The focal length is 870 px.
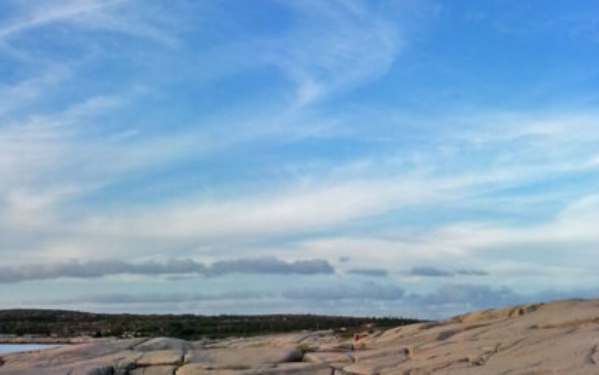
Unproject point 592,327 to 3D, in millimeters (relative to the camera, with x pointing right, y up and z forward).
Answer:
(5691, -2709, 16509)

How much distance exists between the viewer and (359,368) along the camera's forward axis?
16100mm

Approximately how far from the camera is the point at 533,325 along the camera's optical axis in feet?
59.9

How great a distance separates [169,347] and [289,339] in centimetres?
346

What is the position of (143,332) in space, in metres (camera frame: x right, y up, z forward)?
(-7.75, -7.28, 44.25)

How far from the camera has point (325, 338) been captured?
22.0 metres

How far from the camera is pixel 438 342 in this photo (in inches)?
714

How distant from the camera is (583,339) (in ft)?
48.2

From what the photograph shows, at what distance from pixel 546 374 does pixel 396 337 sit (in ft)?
27.0

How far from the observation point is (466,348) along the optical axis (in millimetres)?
16468

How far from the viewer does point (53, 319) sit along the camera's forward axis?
54681 millimetres

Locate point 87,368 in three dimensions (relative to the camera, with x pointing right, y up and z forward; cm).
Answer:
(-414, -356, 1744)

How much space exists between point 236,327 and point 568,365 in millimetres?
35027

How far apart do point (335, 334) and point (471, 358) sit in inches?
326

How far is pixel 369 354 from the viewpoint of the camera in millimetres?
17719

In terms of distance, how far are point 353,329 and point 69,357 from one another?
846cm

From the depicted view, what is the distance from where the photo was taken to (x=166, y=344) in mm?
20426

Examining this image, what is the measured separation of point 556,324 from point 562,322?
0.68ft
